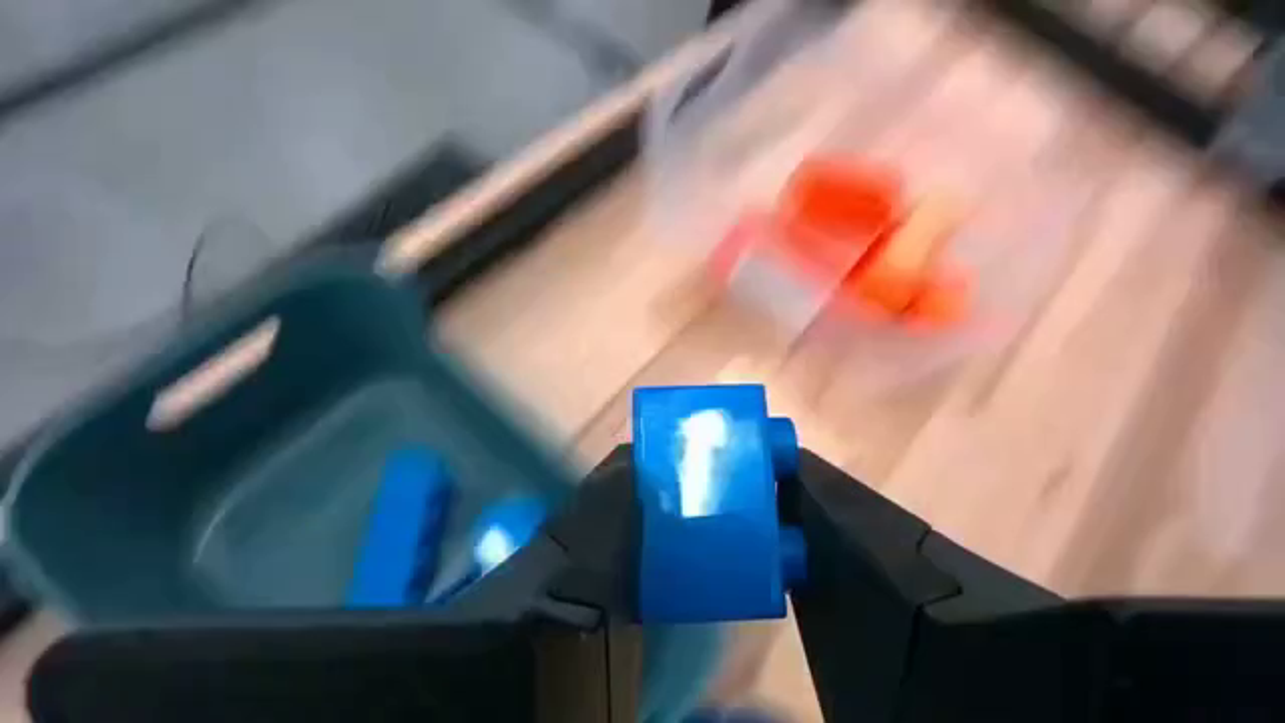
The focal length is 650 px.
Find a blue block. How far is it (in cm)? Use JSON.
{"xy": [711, 444], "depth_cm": 9.2}
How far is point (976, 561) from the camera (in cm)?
6.7
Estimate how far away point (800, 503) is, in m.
0.09
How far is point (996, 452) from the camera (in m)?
0.36
